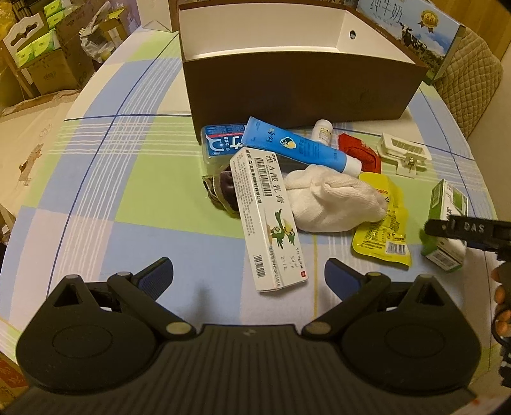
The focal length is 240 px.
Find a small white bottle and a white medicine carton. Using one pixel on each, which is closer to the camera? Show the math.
Small white bottle: at (322, 132), depth ~ 27.4 cm
White medicine carton: at (274, 248), depth ~ 18.8 cm
Depths: 18.8 < 27.4
Closer: white medicine carton
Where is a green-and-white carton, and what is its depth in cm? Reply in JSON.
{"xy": [446, 252], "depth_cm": 20.0}
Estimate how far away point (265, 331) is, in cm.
6.1
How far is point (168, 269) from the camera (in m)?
0.12
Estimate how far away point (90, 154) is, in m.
0.27
